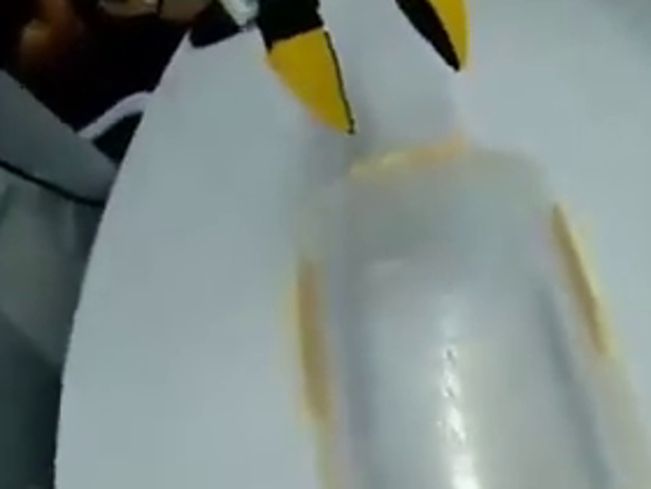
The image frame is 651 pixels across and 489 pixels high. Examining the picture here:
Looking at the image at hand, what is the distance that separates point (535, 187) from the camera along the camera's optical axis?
285 mm

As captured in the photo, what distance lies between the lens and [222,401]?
25.9 cm

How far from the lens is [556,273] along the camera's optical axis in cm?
24.5

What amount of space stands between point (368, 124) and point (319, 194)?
71mm

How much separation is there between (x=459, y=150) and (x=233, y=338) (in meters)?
0.186

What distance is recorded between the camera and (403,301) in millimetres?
262

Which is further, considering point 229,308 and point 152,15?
point 152,15

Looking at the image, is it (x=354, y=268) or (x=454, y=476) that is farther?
(x=354, y=268)

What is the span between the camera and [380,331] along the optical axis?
10.03 inches

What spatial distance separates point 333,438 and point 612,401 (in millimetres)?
138

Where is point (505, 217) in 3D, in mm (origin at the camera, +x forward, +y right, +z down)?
(277, 104, -18)

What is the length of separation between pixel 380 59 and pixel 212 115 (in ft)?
0.501

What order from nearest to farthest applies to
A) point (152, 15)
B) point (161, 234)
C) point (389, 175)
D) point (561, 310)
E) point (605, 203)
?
point (561, 310)
point (605, 203)
point (389, 175)
point (161, 234)
point (152, 15)

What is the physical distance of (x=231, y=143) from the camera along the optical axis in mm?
395

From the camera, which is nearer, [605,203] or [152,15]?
[605,203]

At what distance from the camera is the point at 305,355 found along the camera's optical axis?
0.853ft

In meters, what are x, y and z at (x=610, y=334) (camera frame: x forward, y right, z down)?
(0.216, 0.142, 0.042)

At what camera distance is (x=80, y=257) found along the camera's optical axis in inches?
15.99

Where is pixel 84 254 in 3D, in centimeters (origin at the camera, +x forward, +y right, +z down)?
(40.7, -21.9, -0.3)

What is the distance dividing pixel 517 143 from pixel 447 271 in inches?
4.48

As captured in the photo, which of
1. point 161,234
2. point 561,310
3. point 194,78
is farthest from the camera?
point 194,78

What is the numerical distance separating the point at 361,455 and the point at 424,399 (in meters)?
0.041

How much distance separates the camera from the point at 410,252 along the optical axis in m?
0.280
